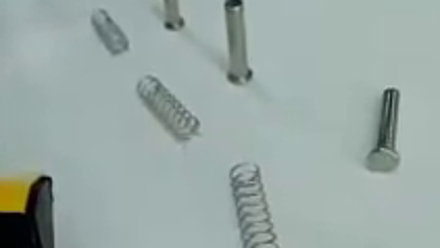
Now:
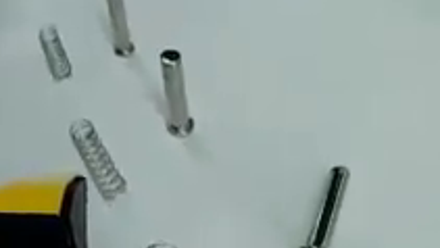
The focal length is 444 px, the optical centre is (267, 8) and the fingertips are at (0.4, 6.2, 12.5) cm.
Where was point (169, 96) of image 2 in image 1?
[232, 45]
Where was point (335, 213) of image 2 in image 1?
[394, 123]
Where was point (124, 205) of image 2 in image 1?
[195, 145]
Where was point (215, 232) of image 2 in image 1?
[289, 152]
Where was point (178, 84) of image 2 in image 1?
[239, 31]
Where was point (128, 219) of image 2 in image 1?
[203, 155]
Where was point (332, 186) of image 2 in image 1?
[387, 104]
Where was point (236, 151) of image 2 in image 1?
[295, 89]
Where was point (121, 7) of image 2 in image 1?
out of view
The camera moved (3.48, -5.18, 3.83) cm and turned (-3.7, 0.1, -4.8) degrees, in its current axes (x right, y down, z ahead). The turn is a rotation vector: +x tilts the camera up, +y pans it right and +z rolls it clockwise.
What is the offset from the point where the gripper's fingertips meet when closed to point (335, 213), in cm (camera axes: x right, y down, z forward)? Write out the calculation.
Match in image 1: (394, 123)
Lens distortion: too large to triangulate
Estimated depth ~ 22.7 cm
Right of the camera ~ 3.8 cm
Down from the camera ~ 11.5 cm
From the fingertips = (right, down, depth) - fingertips = (3.8, 11.5, 22.7) - (0.4, 6.2, 12.5) = (3.4, 5.3, 10.2) cm
Between the fingers? no
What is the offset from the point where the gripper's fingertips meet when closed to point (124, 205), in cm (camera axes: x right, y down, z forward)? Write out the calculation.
Match in image 1: (195, 145)
Lens distortion: too large to triangulate
Estimated depth ~ 22.5 cm
Right of the camera ~ -8.1 cm
Down from the camera ~ 11.2 cm
From the fingertips = (right, down, depth) - fingertips = (-8.1, 11.2, 22.5) - (0.4, 6.2, 12.5) = (-8.5, 5.0, 10.0) cm
Between the fingers? no
